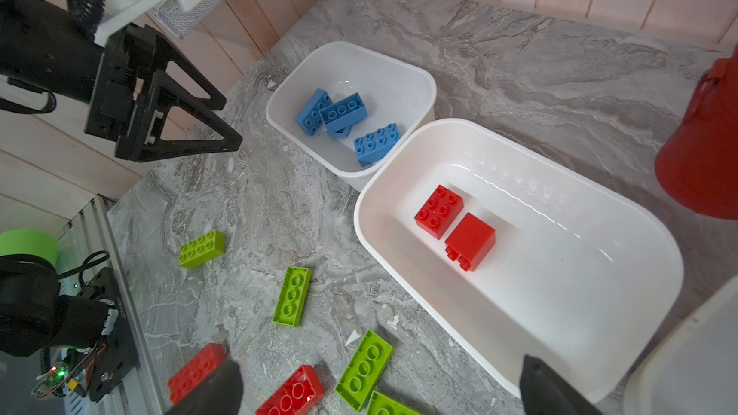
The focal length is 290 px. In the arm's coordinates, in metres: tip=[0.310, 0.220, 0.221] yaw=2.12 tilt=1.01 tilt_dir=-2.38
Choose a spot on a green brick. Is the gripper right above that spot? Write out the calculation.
Green brick: pixel (360, 377)
Where the gripper would land: (456, 382)
Offset right in the image ~ -0.092 m
Offset up in the image ~ 0.003 m
Image right, in the arm's axes = (cos(yaw), sin(yaw)) = (cos(2.12), sin(2.12)) = (-0.522, 0.853)
Image up, in the arm's axes = (-sin(yaw), cos(yaw)) = (-0.853, -0.522)
Move = offset right * image right + offset up * image up = -0.092 * (-0.522, 0.853) + 0.003 * (-0.853, -0.522) = (0.045, -0.080) m
New position = tip + move = (0.310, 0.220) + (0.045, -0.080) = (0.355, 0.140) m
Distance to move = sqrt(0.045**2 + (-0.080)**2) = 0.092 m
Lined up (within 0.02 m)? 0.092 >= 0.02, so no
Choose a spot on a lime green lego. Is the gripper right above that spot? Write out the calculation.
Lime green lego: pixel (297, 279)
Where the gripper would land: (456, 382)
Offset right in the image ~ -0.183 m
Offset up in the image ~ 0.105 m
Image right, in the arm's axes = (cos(yaw), sin(yaw)) = (cos(2.12), sin(2.12)) = (-0.522, 0.853)
Image up, in the arm's axes = (-sin(yaw), cos(yaw)) = (-0.853, -0.522)
Move = offset right * image right + offset up * image up = -0.183 * (-0.522, 0.853) + 0.105 * (-0.853, -0.522) = (0.006, -0.211) m
New position = tip + move = (0.310, 0.220) + (0.006, -0.211) = (0.316, 0.009) m
Distance to move = sqrt(0.006**2 + (-0.211)**2) = 0.211 m
Lined up (within 0.02 m)? 0.211 >= 0.02, so no
